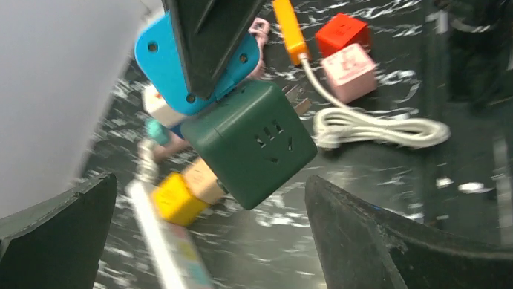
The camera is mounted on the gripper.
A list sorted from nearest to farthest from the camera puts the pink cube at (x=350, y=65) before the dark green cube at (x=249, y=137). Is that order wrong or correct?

wrong

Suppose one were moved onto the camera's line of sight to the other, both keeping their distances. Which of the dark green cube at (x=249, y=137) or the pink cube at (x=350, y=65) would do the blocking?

the dark green cube

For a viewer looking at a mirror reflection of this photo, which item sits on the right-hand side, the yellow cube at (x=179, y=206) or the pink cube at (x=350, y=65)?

the yellow cube

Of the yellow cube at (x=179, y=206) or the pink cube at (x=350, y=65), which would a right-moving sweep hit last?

the pink cube

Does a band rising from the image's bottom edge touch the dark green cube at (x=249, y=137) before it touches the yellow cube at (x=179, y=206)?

no

